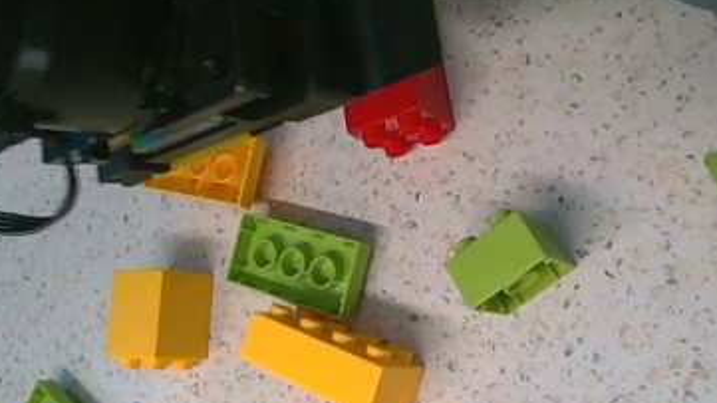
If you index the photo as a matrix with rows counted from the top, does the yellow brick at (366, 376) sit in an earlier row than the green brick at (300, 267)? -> no
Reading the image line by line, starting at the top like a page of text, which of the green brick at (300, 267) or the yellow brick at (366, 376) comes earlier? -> the green brick
